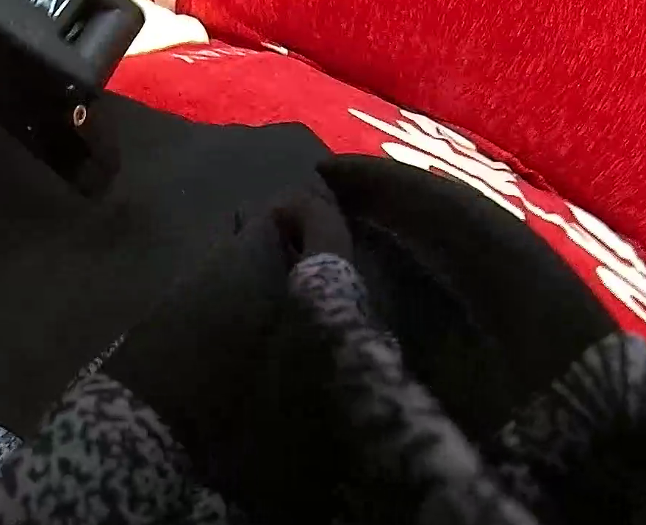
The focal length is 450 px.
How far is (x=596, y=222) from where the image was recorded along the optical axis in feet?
1.370

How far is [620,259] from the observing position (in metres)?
0.383

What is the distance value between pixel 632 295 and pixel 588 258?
0.052 metres

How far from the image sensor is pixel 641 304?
1.040ft

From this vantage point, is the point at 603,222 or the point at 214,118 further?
the point at 603,222

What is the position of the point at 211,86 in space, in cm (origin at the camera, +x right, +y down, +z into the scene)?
(-8.9, -13.6, 32.4)

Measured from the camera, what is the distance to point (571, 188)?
42.4 cm

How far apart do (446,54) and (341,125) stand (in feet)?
0.526

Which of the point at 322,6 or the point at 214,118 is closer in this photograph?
the point at 214,118

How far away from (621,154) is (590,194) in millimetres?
58

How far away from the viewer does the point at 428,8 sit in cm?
39.2

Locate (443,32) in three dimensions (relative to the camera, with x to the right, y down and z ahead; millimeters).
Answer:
(107, -231, 397)

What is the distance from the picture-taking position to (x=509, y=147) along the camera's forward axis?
0.434 meters

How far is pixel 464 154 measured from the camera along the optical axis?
412 mm

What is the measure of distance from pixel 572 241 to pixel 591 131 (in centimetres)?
13.1

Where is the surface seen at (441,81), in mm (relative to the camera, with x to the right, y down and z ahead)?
(112, -188, 426)

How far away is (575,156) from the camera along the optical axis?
400 mm

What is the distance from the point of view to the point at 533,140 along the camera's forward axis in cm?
41.4

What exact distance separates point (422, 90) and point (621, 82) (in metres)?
0.204

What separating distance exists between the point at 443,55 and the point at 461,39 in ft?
0.083
